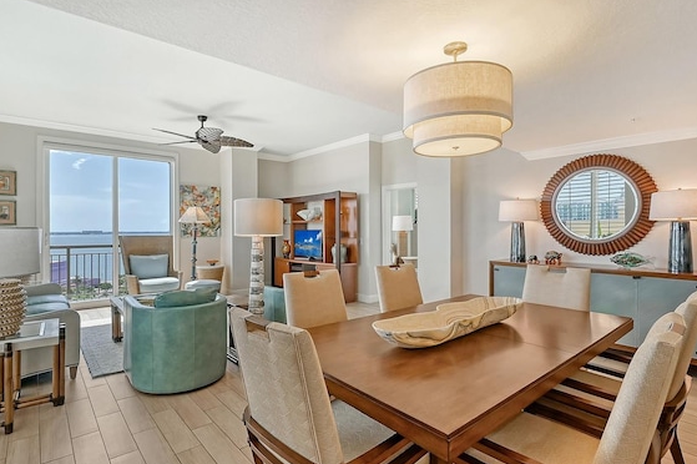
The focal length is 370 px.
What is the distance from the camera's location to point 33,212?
5.02m

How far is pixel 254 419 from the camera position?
1271 millimetres

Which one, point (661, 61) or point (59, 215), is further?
point (59, 215)

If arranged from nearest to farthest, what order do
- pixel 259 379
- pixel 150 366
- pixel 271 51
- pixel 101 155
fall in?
1. pixel 259 379
2. pixel 271 51
3. pixel 150 366
4. pixel 101 155

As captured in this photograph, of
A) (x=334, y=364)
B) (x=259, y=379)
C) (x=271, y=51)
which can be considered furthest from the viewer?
(x=271, y=51)

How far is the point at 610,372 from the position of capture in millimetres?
1937

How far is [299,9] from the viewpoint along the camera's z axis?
1576 millimetres

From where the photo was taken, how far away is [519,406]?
121 centimetres

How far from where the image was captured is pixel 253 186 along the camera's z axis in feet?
22.0

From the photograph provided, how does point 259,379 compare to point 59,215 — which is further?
point 59,215

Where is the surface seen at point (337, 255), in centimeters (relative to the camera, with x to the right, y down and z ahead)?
(-19, 37, 590)

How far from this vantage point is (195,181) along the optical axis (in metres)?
6.50

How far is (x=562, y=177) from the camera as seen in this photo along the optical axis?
410cm

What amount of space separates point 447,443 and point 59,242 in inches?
253

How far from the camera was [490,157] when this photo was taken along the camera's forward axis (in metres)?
4.69

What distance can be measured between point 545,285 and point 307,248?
172 inches

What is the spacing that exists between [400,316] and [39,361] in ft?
9.05

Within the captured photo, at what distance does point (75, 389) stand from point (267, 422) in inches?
97.9

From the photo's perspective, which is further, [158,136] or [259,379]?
[158,136]

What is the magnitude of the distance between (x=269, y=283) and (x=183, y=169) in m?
2.66

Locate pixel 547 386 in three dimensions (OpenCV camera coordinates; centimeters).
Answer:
(72, 56, 135)

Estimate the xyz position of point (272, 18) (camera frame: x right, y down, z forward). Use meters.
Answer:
(-0.34, -0.96, 1.63)

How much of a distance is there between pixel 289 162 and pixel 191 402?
18.3 feet
